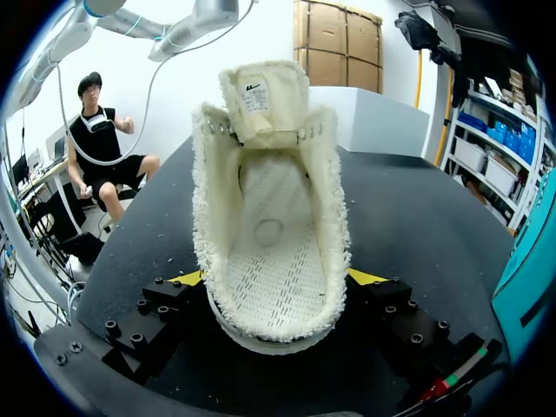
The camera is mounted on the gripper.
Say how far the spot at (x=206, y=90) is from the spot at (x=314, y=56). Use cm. 88.9
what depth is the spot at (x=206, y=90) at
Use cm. 115.8
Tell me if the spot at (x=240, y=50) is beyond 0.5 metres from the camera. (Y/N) Y
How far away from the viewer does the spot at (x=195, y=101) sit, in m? 1.189
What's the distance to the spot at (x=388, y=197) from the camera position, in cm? 21.5
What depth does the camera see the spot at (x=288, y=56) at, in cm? 110.2
